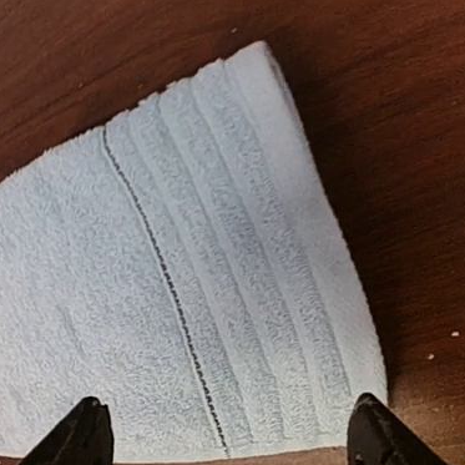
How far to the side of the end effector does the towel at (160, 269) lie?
Probably 2.6 cm left.
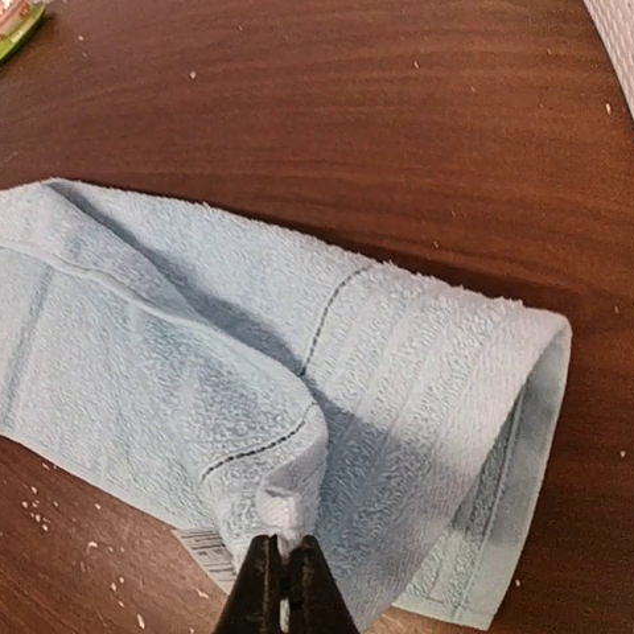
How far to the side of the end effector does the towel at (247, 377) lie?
Probably 1.4 cm left.
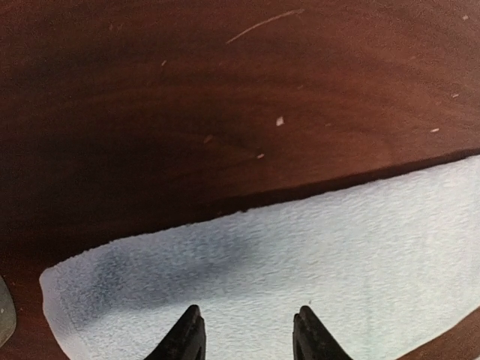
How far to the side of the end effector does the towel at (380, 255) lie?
Probably 8.3 cm right.
